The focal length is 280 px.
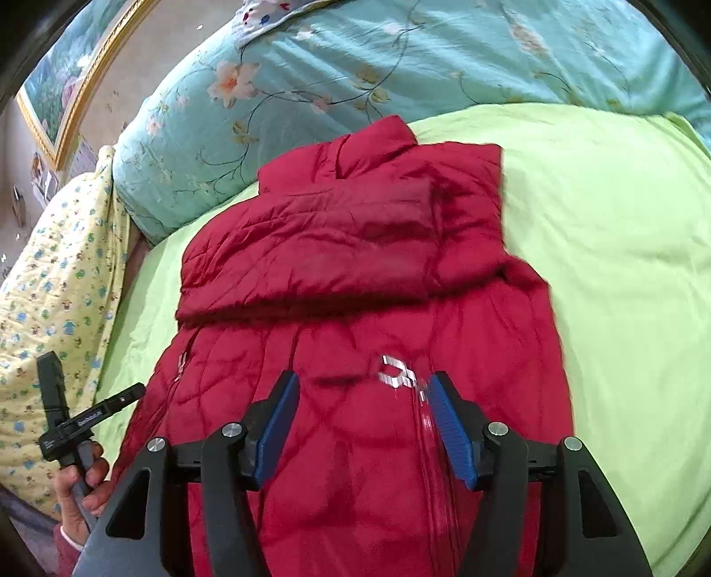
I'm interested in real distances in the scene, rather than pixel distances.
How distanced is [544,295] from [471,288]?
0.193 feet

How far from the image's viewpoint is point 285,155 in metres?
0.419

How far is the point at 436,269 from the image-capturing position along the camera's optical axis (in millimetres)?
208

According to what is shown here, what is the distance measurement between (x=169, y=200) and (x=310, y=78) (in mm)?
481

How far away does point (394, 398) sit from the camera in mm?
173

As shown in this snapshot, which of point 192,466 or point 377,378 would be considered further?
point 377,378

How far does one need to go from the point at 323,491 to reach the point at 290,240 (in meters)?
0.223

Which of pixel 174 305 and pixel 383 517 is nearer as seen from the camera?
pixel 383 517

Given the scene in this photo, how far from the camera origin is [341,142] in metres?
0.383

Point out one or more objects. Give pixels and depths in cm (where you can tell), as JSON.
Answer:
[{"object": "jacket", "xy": [334, 248], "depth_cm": 24.4}, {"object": "yellow patterned blanket", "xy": [52, 284]}]

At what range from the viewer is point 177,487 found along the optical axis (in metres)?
0.052

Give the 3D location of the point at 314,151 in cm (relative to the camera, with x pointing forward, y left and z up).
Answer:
(40.4, 6.7, 22.3)

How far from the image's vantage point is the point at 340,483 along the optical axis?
0.481 ft

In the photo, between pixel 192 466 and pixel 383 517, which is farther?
pixel 383 517

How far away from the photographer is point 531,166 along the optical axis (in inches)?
10.35

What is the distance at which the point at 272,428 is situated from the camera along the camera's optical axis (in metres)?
0.076

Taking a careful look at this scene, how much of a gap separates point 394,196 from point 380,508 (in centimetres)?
23.6

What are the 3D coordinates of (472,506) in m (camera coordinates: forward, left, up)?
(0.104, -0.063, -0.117)
